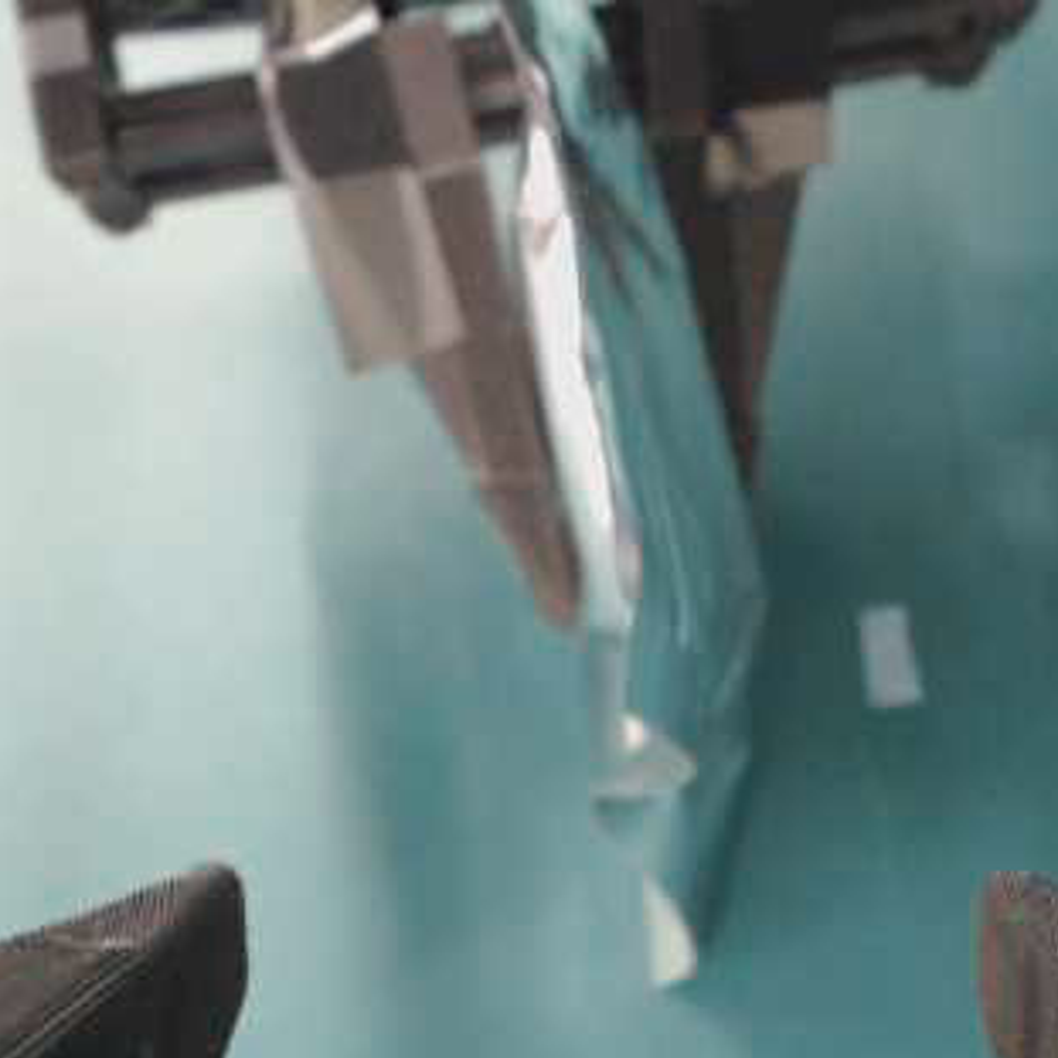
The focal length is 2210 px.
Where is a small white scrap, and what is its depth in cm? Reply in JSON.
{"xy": [889, 637], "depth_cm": 39.9}
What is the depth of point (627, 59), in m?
0.32
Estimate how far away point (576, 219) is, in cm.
26.7
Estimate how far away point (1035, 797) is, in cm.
38.9
